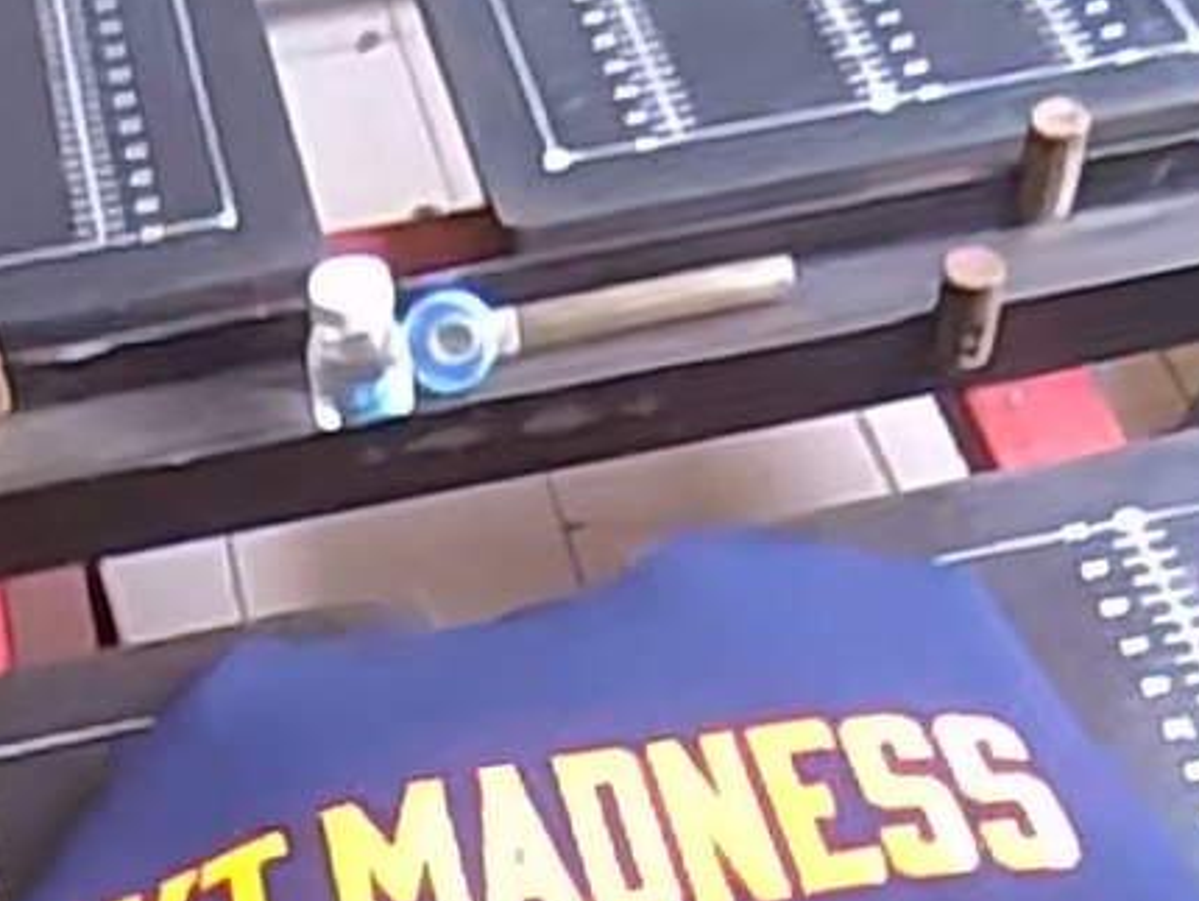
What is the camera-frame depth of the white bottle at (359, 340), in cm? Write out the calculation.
Edges: (340, 255), (366, 425)
Actual size across the view ≈ 7.1 cm
Apparent size = √((366 - 340)² + (425 - 255)²) = 172 px
Focal length ≈ 2170 px
Distance from the camera = focal length · actual size / apparent size = 2170 · 7.1 / 172 = 89.6 cm
